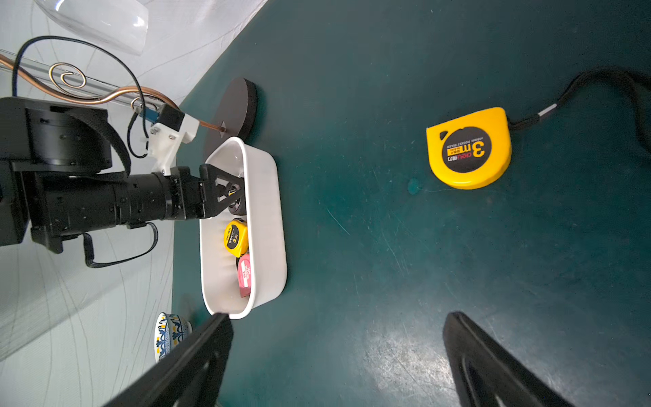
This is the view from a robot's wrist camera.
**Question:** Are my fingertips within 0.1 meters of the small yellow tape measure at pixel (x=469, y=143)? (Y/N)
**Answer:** N.

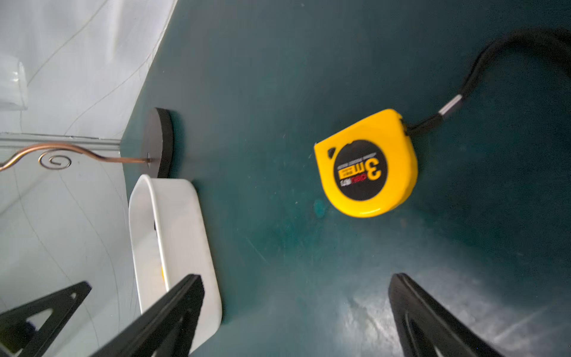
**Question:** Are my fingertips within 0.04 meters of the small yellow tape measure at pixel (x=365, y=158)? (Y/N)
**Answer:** N.

